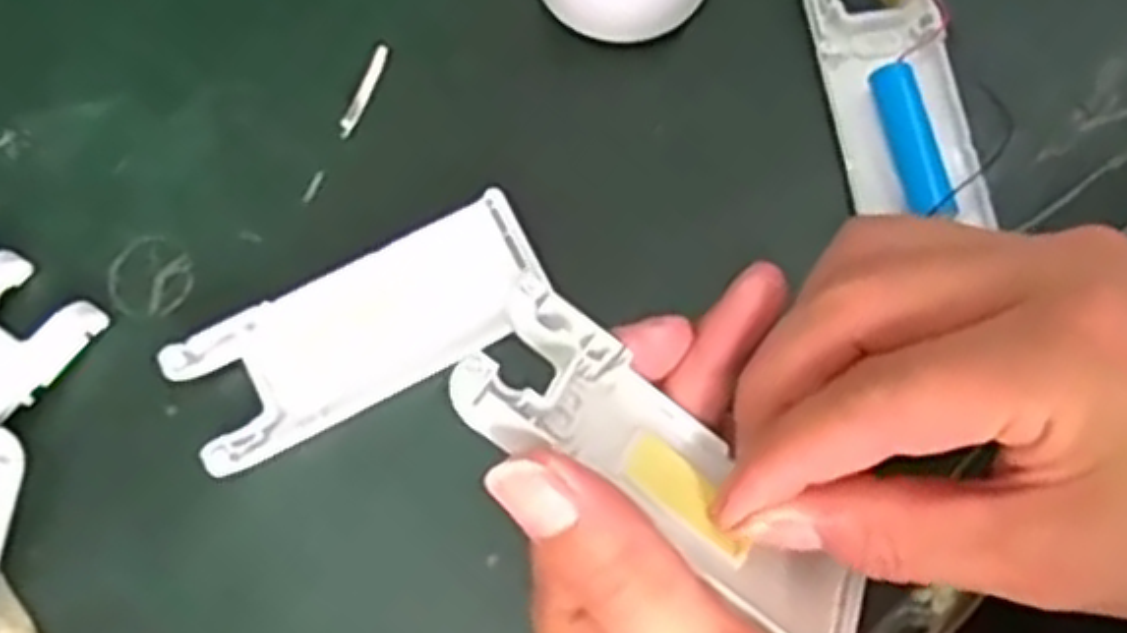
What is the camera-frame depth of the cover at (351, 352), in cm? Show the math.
Opposite edges: (199, 454), (547, 282)
Physical size across the line of sight ~ 11.0 cm
Apparent size = sqrt((547 - 199)**2 + (454 - 282)**2) = 388 px
Focal length ~ 1240 px
Distance from the camera = focal length * physical size / apparent size = 1240 * 11.0 / 388 = 35.2 cm
